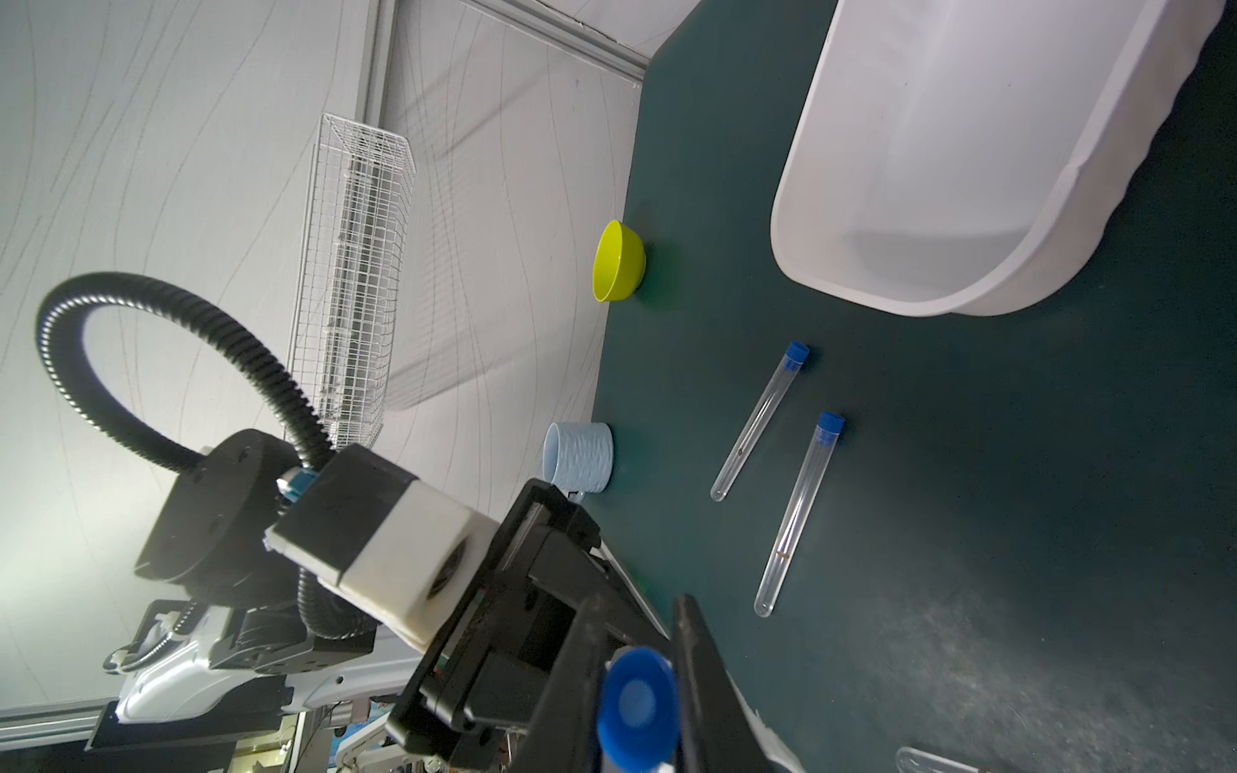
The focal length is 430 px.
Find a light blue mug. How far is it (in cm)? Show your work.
Position in the image: (577, 452)
Edge pixels: (543, 456), (612, 457)
Apparent size = √((612 − 543)² + (457 − 456)²) = 69 px
Real size ≈ 10.6 cm
Distance = focal length × real size ÷ apparent size = 430 × 10.6 ÷ 69 = 66.1 cm
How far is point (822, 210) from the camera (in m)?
0.294
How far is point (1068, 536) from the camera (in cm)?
19.0
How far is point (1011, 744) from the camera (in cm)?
19.8
